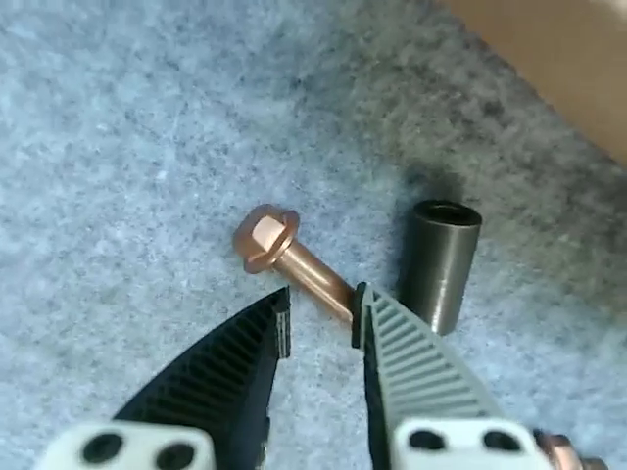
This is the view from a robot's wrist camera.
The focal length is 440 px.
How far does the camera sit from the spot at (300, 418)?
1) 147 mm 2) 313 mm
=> 1)
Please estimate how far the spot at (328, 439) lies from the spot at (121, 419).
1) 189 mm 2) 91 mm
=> 2)
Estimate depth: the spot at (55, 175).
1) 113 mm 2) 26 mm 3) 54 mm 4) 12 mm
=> 1)
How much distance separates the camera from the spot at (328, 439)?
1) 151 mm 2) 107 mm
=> 1)
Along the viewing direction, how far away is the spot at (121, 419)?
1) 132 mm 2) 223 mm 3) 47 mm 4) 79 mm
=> 4)
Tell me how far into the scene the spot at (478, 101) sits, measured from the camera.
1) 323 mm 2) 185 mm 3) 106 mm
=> 3)
